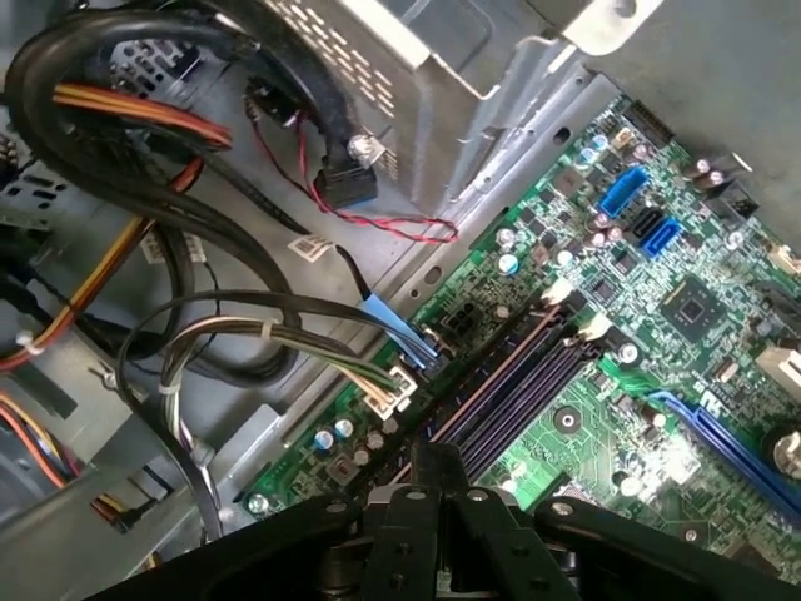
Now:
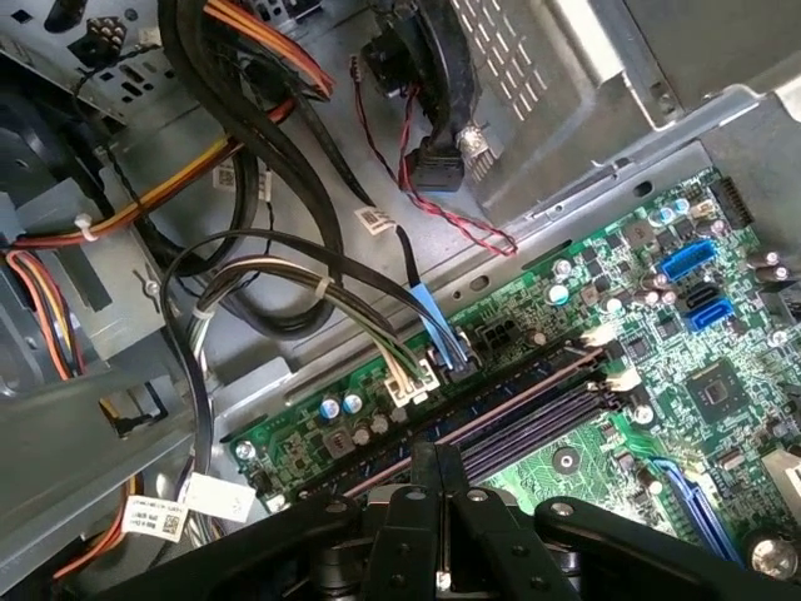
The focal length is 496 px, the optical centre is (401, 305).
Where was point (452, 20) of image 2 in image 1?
[297, 43]
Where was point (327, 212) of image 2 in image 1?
[258, 255]
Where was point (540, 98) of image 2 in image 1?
[392, 94]
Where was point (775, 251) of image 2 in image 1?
[703, 157]
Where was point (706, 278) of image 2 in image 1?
[648, 203]
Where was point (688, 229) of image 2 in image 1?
[615, 162]
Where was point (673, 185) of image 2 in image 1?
[588, 124]
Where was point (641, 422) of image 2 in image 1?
[628, 361]
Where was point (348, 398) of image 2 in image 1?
[338, 425]
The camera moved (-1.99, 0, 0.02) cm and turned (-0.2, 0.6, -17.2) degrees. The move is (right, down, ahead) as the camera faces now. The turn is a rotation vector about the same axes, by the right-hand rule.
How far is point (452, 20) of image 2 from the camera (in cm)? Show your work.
In image 1: (297, 43)
Lens distortion: small
With the camera's turn undone = (297, 43) rotated by (0.2, -0.6, 17.2) degrees = (374, 21)
Shift in x = 374 - 452 = -78 px
Pixels from centre = 374 - 401 = -27 px
Depth = (focal length * move right - pixels from centre * move ahead) / shift = (496 * (-1.99) - (-27) * 0.02) / (-78) = (-987.04 - (-0.54)) / (-78) = -986.5 / (-78) = 12.6 cm
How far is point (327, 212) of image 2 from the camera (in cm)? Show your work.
In image 1: (258, 255)
Lens distortion: small
With the camera's turn undone = (258, 255) rotated by (0.2, -0.6, 17.2) degrees = (274, 212)
Shift in x = 274 - 327 = -53 px
Pixels from centre = 274 - 401 = -127 px
Depth = (focal length * move right - pixels from centre * move ahead) / shift = (496 * (-1.99) - (-127) * 0.02) / (-53) = (-987.04 - (-2.54)) / (-53) = -984.5 / (-53) = 18.6 cm
